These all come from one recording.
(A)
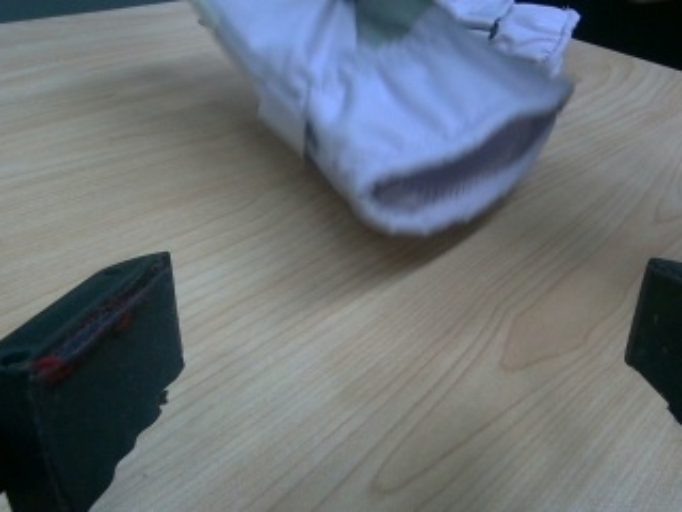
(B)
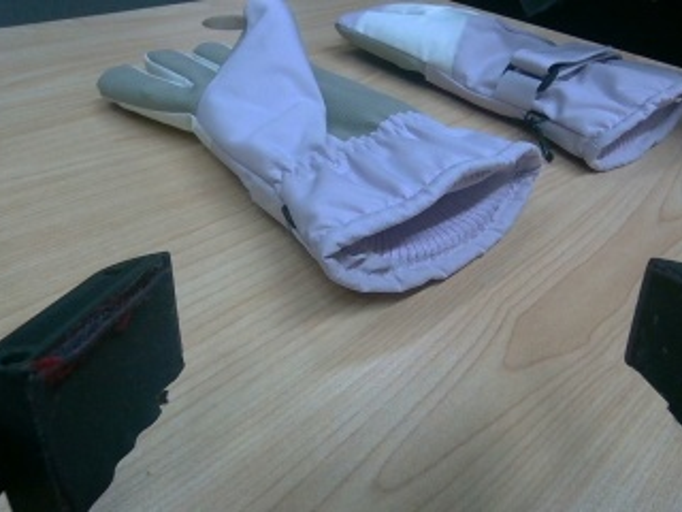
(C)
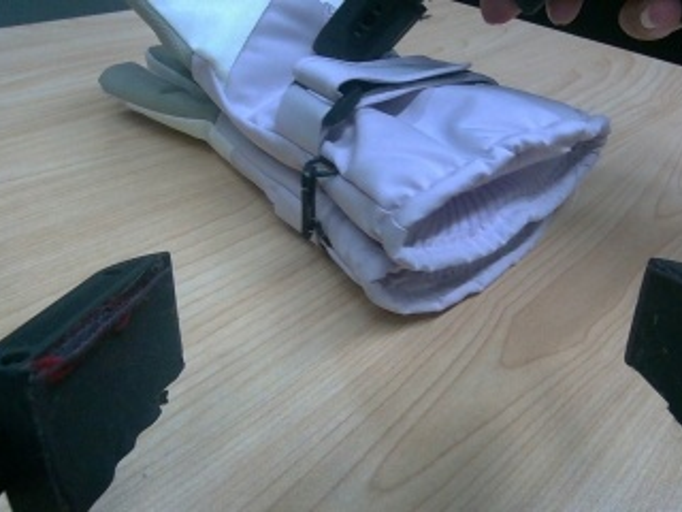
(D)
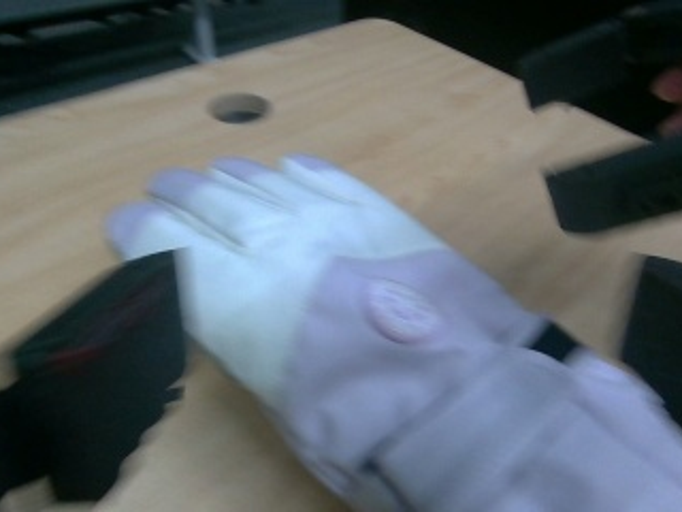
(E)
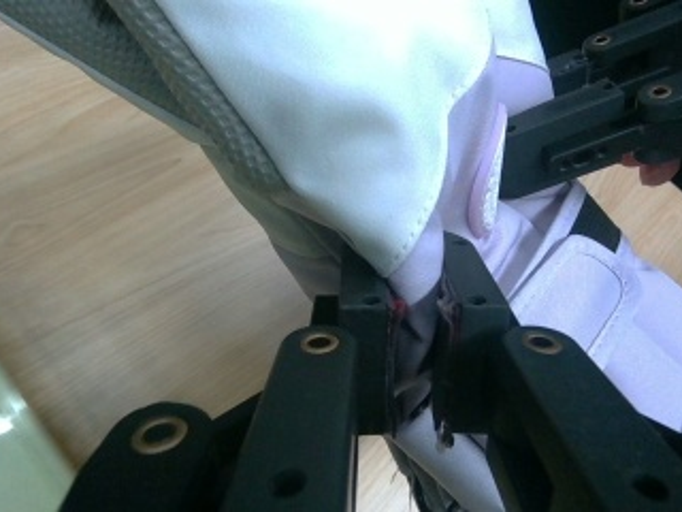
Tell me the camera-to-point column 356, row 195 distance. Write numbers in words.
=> Eight centimetres.
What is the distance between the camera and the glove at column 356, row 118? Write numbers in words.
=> Seven centimetres.
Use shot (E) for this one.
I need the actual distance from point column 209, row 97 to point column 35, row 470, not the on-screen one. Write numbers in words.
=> Twenty-two centimetres.
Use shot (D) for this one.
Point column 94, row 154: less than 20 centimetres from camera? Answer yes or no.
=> No.
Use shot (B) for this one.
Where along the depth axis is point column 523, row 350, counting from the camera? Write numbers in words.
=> Sixteen centimetres.
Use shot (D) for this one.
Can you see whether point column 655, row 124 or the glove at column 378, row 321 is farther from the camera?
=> Point column 655, row 124.
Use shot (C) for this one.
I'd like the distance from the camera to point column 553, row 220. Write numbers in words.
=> Twenty-one centimetres.
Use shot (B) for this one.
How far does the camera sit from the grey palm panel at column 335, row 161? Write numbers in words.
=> Nineteen centimetres.
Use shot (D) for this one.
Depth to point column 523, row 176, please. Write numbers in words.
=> Thirty-five centimetres.
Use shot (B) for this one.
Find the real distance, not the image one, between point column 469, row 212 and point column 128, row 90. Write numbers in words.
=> Twenty centimetres.
